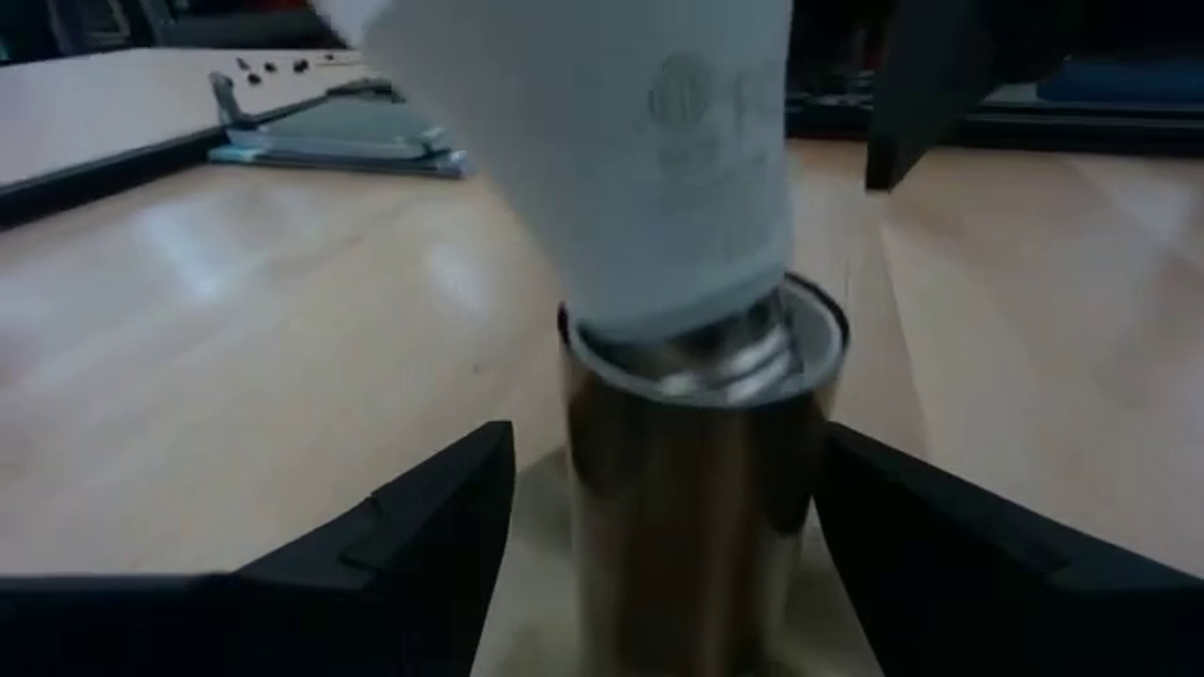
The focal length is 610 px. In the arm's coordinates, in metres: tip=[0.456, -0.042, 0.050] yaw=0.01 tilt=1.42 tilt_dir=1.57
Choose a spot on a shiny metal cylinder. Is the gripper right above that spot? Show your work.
Shiny metal cylinder: at (697, 459)
Where the gripper would land: (648, 618)
Gap right in the image ≈ 0.002 m
Gap up in the image ≈ -0.024 m (measured in the arm's xy plane; from this camera angle, the point appears above the landing spot)
Image right, in the arm's axes = (cos(yaw), sin(yaw)) = (cos(0.01), sin(0.01)) = (1.000, 0.010)
Image up, in the arm's axes = (-sin(yaw), cos(yaw)) = (-0.010, 1.000)
Move = gap right × image right + gap up × image up = 0.002 × (1.000, 0.010) + (-0.024) × (-0.010, 1.000) = (0.002, -0.024) m
Target = tip + move = (0.456, -0.042) + (0.002, -0.024) = (0.458, -0.066) m
Length of the move = √(0.002² + (-0.024)²) = 0.024 m
Lined up (within 0.02 m)? 0.024 ≥ 0.02, so no
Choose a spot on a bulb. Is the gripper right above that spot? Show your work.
Bulb: at (608, 100)
Where the gripper would land: (648, 618)
Gap right in the image ≈ -0.011 m
Gap up in the image ≈ -0.024 m (measured in the arm's xy plane; from this camera angle, the point appears above the landing spot)
Image right, in the arm's axes = (cos(yaw), sin(yaw)) = (cos(0.01), sin(0.01)) = (1.000, 0.010)
Image up, in the arm's axes = (-sin(yaw), cos(yaw)) = (-0.010, 1.000)
Move = gap right × image right + gap up × image up = -0.011 × (1.000, 0.010) + (-0.024) × (-0.010, 1.000) = (-0.011, -0.024) m
Target = tip + move = (0.456, -0.042) + (-0.011, -0.024) = (0.445, -0.066) m
Length of the move = √((-0.011)² + (-0.024)²) = 0.026 m
Lined up (within 0.02 m)? 0.026 ≥ 0.02, so no
